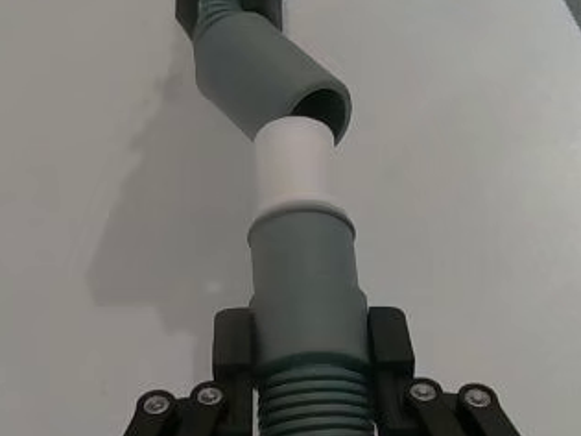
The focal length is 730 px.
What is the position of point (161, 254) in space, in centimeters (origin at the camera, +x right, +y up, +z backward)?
(-6.3, -1.8, -35.5)

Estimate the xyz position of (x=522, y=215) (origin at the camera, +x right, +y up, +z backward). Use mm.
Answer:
(101, 1, -317)

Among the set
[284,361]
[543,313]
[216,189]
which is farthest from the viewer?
[216,189]

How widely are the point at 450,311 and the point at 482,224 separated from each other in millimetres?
42

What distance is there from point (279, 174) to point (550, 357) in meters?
0.16

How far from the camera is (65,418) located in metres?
0.33

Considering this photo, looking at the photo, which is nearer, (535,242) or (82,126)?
(535,242)

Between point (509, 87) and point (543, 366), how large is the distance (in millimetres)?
134

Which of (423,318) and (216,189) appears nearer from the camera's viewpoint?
(423,318)

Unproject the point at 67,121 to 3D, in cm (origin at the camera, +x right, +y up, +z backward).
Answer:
(-12.5, 5.4, -40.8)

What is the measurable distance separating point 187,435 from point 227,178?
0.22 metres

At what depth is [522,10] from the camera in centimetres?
36.1

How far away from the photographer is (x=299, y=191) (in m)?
0.19

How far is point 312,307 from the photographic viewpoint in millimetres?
172

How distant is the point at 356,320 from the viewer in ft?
0.57

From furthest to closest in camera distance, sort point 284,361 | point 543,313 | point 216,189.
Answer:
point 216,189, point 543,313, point 284,361

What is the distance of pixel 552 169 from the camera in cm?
32.2

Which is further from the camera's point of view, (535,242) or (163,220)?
(163,220)

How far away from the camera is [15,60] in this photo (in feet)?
1.45

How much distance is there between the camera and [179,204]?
1.196 feet

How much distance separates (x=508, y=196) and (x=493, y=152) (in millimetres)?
23

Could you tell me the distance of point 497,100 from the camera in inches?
13.51

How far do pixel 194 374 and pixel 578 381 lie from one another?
16.0cm
